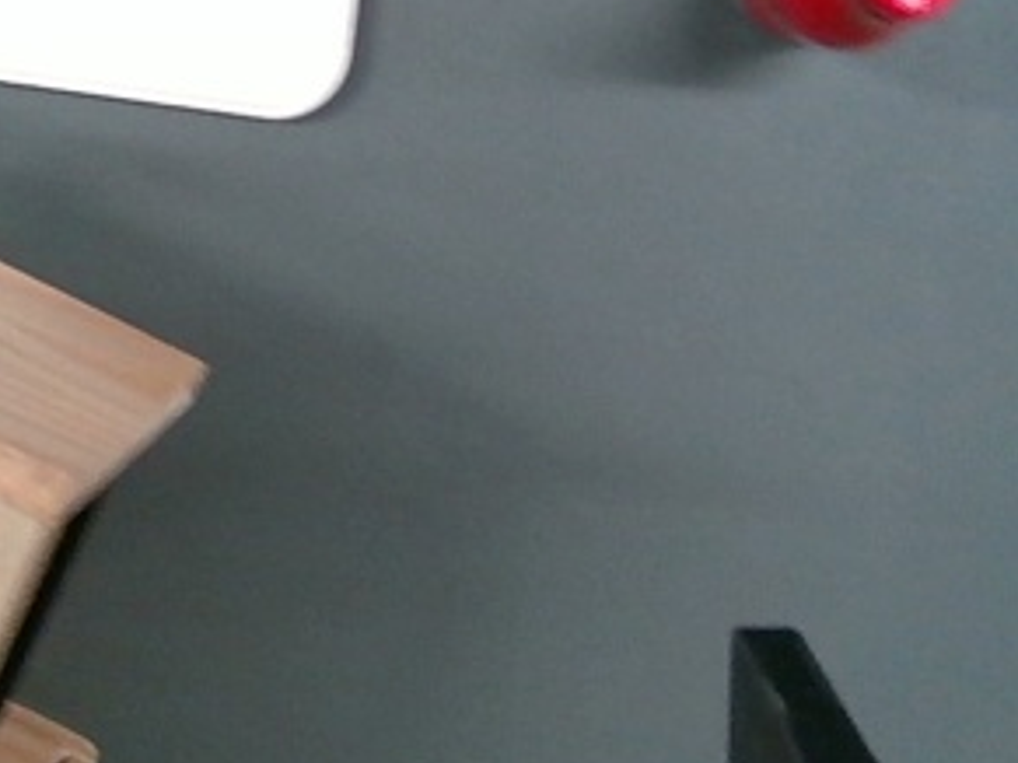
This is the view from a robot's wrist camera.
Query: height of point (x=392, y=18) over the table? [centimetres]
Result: 0
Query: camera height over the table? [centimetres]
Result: 63
